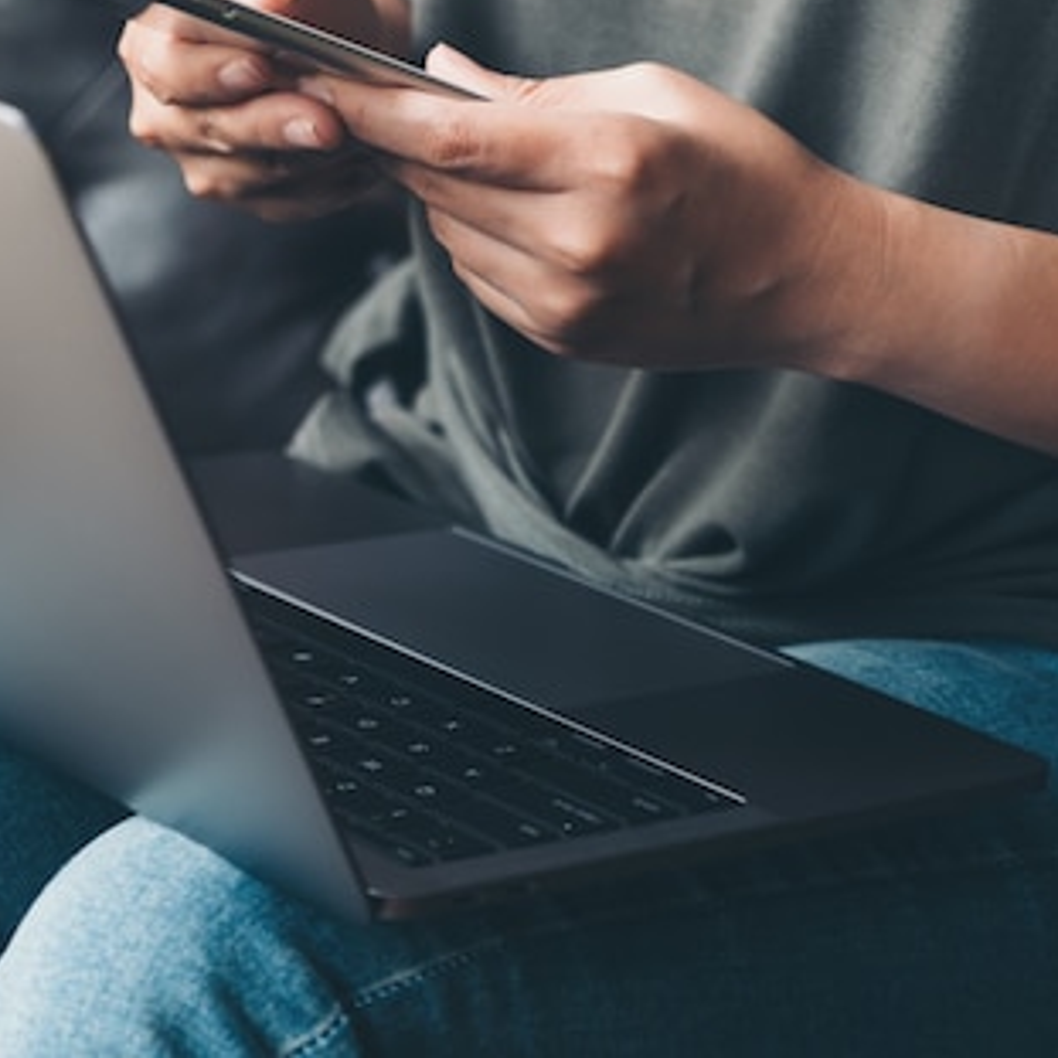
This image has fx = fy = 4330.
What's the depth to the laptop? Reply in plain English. The laptop lies at roughly 37.2 in from the camera.
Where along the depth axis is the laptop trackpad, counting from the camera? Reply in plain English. Looking through the camera, the laptop trackpad is about 44.6 in away.
